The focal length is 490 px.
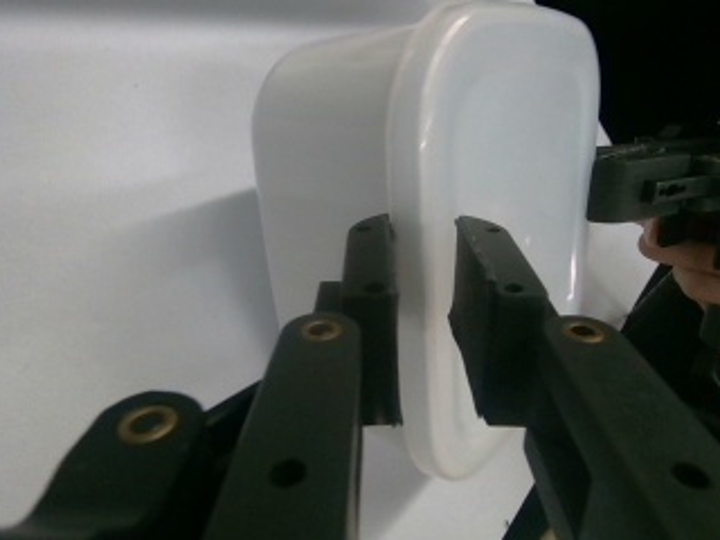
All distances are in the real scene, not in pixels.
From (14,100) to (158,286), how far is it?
0.220 ft

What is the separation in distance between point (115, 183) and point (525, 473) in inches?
8.55

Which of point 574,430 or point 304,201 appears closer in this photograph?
point 574,430

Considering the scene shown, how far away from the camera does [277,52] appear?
0.745 feet

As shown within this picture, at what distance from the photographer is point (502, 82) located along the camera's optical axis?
5.49 inches

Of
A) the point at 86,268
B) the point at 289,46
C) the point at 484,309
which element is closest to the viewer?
the point at 484,309

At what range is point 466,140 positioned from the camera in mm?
136

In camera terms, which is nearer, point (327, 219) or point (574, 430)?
point (574, 430)

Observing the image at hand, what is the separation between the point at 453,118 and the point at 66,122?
118 mm

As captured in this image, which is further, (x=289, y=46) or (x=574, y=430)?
(x=289, y=46)

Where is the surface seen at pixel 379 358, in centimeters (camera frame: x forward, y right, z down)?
(8.4, 0.3, 1.5)

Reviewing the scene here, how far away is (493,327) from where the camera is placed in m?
0.081

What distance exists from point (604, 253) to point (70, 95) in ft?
1.242

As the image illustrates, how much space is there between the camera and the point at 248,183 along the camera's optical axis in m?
0.190

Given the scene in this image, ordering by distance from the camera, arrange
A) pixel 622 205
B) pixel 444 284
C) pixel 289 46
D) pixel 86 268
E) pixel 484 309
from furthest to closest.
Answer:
1. pixel 289 46
2. pixel 622 205
3. pixel 86 268
4. pixel 444 284
5. pixel 484 309

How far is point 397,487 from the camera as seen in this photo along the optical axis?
7.25 inches

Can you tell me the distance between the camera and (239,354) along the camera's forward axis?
162mm

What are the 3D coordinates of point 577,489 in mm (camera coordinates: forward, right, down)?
(65, 30, 30)

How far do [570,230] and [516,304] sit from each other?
0.422 ft

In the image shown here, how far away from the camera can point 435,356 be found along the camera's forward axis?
0.400 feet

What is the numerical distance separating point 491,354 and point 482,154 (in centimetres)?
8.3

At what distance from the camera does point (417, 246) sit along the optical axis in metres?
0.116

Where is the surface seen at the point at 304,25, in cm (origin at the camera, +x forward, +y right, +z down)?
(24.6, -2.7, -12.3)
